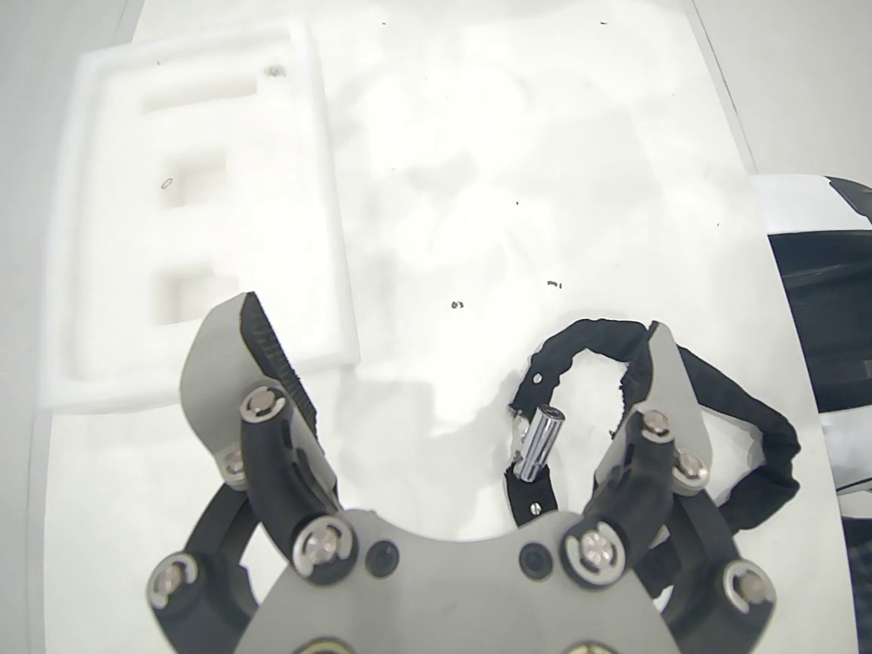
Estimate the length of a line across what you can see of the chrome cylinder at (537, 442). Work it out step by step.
Real size ~ 5.1 cm
Edges: (521, 479), (553, 407)
Size in the image = sqrt((553 - 521)**2 + (479 - 407)**2) = 79 px
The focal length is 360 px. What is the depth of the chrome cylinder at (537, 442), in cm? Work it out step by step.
Depth = focal length * real size / size in the image = 360 * 5.1 / 79 = 23.2 cm
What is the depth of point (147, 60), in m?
0.28
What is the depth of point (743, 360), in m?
0.29
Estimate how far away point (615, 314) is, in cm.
29.0
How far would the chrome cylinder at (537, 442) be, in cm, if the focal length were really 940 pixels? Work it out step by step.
Depth = focal length * real size / size in the image = 940 * 5.1 / 79 = 60.7 cm
